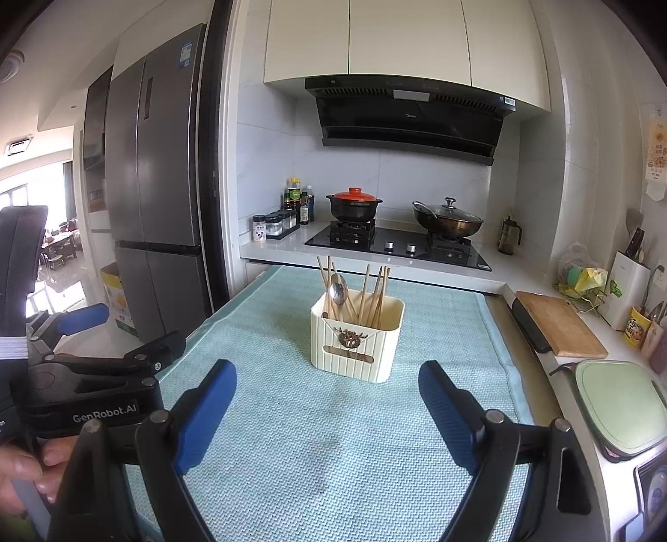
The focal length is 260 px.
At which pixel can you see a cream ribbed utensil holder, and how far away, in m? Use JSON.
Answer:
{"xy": [355, 341], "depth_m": 0.437}

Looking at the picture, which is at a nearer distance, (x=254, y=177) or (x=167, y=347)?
(x=167, y=347)

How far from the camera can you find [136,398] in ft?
0.267

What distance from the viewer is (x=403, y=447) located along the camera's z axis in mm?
328

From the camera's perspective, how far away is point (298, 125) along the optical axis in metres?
1.327

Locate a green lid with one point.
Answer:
(617,403)

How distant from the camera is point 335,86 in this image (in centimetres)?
89.0

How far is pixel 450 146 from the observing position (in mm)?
1098

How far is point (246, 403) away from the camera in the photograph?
39.8 cm

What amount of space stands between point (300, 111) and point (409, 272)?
1.102m

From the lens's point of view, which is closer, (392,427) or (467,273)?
(392,427)

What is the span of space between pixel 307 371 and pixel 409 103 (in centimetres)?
114.8

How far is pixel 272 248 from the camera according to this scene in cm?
99.5

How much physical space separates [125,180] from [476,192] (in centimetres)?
186.9

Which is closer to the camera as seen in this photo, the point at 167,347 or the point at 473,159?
the point at 167,347

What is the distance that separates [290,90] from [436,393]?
1382 millimetres

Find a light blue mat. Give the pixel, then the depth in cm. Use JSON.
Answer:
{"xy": [322, 442], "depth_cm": 33.8}

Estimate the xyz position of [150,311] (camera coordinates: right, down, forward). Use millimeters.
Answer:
(-1094, 223, 1285)

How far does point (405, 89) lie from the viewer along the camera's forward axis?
0.833 meters

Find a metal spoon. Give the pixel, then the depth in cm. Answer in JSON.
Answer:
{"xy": [339, 290], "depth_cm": 53.3}

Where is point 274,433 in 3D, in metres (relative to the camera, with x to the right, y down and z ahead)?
(-0.091, 0.253, 0.346)

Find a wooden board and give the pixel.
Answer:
[560,324]
